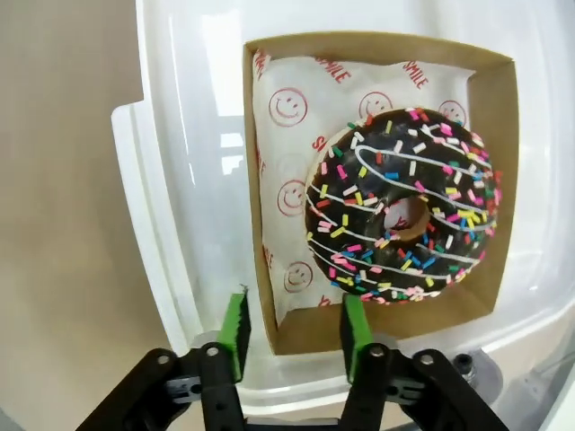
In camera coordinates, point [378, 234] has a depth of 133 mm.
The scene depth at point [517, 63] is 150 mm.
Point [540, 245] is at a depth of 191 mm.
Point [236, 251] lies at a distance from point [517, 63] of about 205 mm.
